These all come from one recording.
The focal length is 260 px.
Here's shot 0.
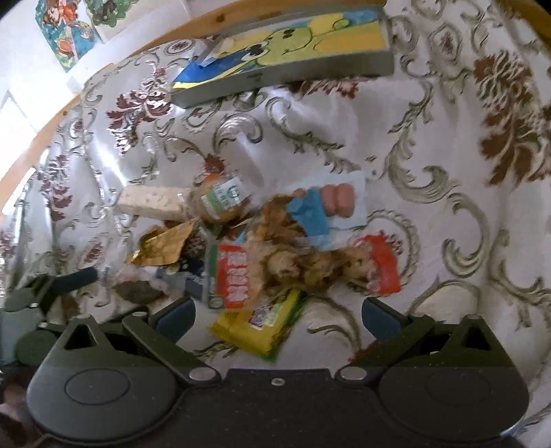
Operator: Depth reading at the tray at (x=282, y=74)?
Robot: 28.9 centimetres
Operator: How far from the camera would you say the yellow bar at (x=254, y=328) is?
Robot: 18.3 centimetres
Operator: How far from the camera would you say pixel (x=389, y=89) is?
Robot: 23.3 centimetres
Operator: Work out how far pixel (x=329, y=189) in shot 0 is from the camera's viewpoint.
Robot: 24.1 centimetres
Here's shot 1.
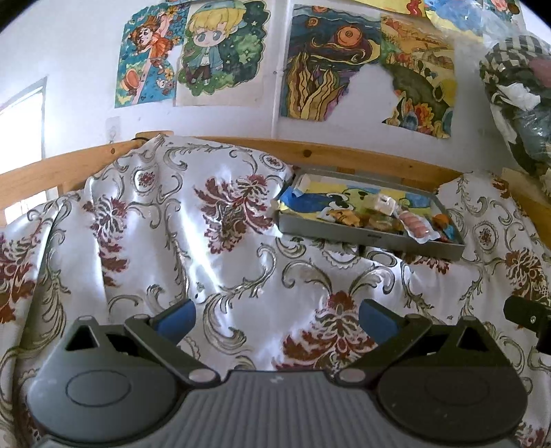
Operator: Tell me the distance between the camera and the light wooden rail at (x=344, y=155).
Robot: 61.4 centimetres
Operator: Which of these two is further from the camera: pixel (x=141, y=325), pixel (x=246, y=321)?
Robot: pixel (x=246, y=321)
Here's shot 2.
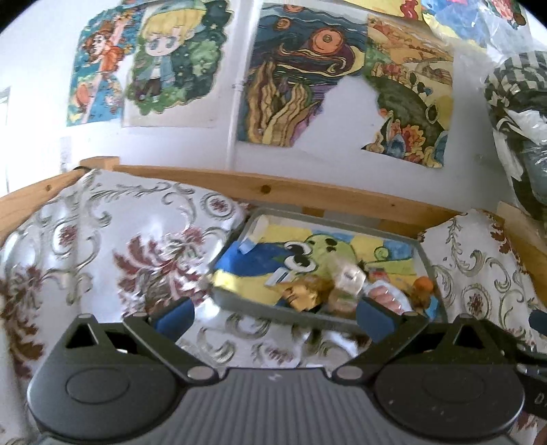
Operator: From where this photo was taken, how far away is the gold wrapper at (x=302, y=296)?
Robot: 32.2 centimetres
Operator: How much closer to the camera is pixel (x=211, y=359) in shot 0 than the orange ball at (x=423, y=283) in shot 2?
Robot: 16.3 centimetres
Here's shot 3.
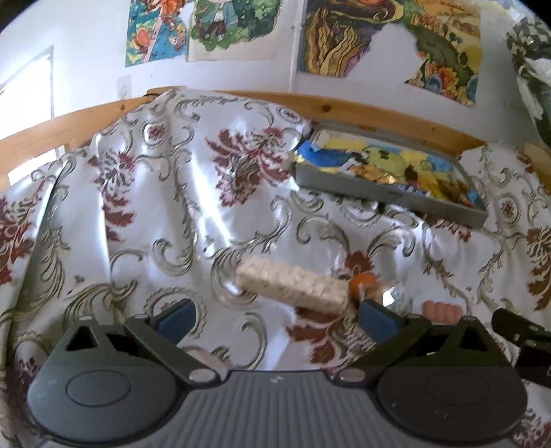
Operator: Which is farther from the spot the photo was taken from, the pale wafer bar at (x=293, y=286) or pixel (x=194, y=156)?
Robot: pixel (x=194, y=156)
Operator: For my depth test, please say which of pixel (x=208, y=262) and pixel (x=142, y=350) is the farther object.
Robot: pixel (x=208, y=262)
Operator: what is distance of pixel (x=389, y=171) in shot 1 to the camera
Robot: 61.5 centimetres
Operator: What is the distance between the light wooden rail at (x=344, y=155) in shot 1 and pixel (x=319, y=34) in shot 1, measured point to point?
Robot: 36.6 centimetres
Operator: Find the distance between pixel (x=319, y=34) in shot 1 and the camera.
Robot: 53.6 centimetres
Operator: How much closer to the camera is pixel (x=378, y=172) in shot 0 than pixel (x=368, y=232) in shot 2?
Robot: 26.5 centimetres
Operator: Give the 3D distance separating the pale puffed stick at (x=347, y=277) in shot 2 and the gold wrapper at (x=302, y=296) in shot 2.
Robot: 6.2 centimetres
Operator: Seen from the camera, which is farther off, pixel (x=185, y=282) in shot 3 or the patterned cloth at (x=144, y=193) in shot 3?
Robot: the patterned cloth at (x=144, y=193) in shot 3
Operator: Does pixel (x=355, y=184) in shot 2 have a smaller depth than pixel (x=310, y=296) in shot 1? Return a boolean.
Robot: false
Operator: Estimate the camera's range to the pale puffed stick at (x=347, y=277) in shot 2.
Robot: 31.3 centimetres
